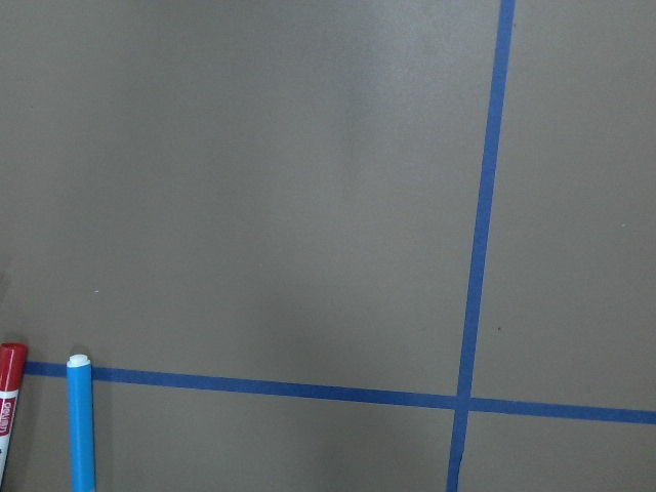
| pixel (129, 228) range from camera | 0.337 m |
| pixel (129, 228) ↔ pixel (497, 252) distance | 0.263 m |
| pixel (116, 432) depth value | 0.344 m |
| pixel (402, 435) observed depth | 0.346 m |
| pixel (487, 317) depth from viewpoint | 0.342 m |
| pixel (116, 432)–pixel (206, 349) distance | 0.090 m |
| d(pixel (215, 28), pixel (487, 317)) | 0.281 m |
